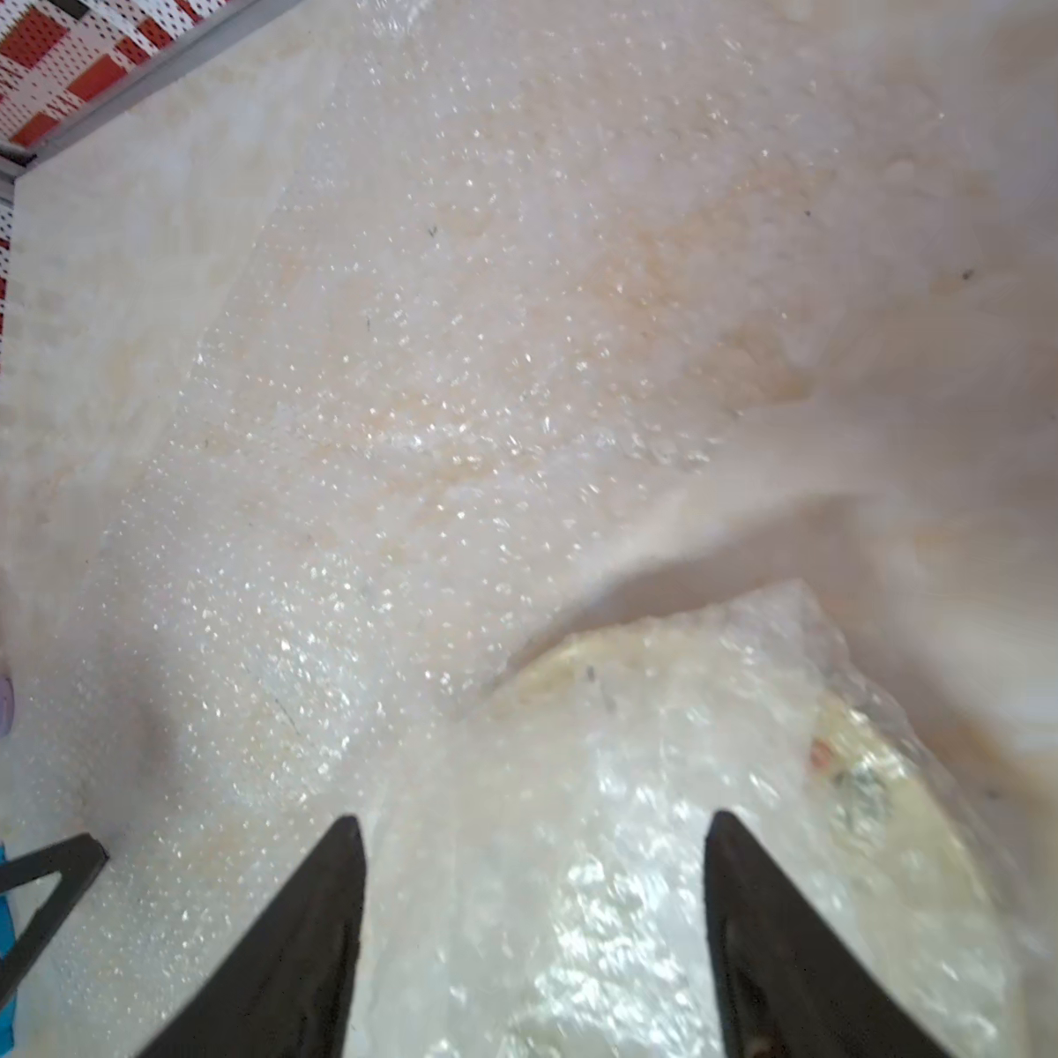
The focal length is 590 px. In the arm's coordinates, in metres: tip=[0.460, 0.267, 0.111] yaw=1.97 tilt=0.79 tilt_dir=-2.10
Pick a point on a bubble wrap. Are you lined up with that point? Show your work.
Bubble wrap: pixel (480, 361)
Spot straight below the gripper: (694, 745)
Error right in the image ~ -0.077 m
Error up in the image ~ 0.125 m
Image right, in the arm's axes = (cos(yaw), sin(yaw)) = (cos(1.97), sin(1.97)) = (-0.389, 0.921)
Image up, in the arm's axes = (-sin(yaw), cos(yaw)) = (-0.921, -0.389)
Move = error right * image right + error up * image up = -0.077 * (-0.389, 0.921) + 0.125 * (-0.921, -0.389) = (-0.085, -0.120) m
New position = tip + move = (0.460, 0.267) + (-0.085, -0.120) = (0.375, 0.147) m
Distance to move = sqrt((-0.085)**2 + (-0.120)**2) = 0.147 m
Lined up (within 0.02 m)? 0.147 >= 0.02, so no
